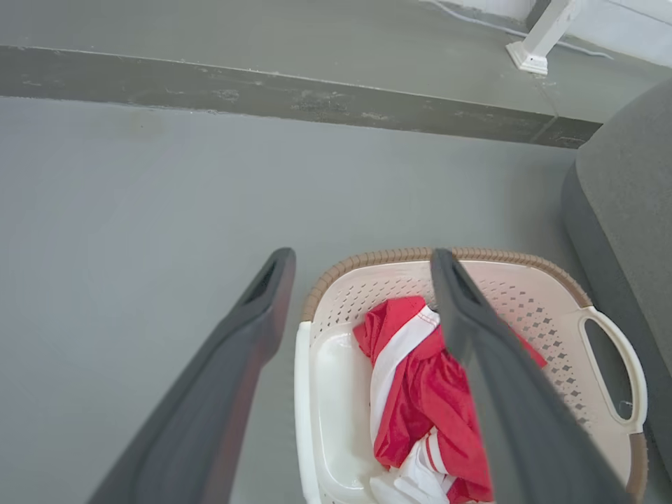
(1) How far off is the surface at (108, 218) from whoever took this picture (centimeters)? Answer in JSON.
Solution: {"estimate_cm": 39.2}
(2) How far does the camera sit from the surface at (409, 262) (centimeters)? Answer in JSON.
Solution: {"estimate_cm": 29.6}
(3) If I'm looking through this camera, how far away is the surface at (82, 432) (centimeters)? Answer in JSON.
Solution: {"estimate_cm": 30.5}
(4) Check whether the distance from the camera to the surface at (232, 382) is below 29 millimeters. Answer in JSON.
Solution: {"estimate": false}
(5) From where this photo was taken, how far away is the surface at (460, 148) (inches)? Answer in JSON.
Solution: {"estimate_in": 22.9}
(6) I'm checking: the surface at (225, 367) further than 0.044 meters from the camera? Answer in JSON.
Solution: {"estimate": true}
